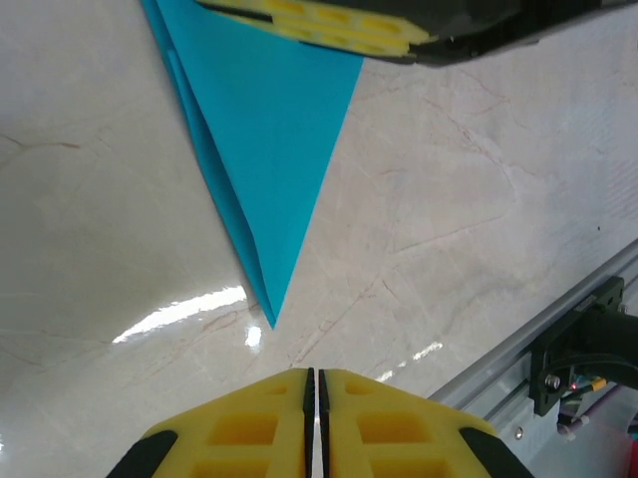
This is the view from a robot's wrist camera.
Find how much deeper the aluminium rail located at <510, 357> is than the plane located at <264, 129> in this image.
160 mm
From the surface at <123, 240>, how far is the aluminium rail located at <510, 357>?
283 mm
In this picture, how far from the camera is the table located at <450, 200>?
208 mm
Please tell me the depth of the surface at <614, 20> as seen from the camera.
314 mm
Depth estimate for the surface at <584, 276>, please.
368 mm
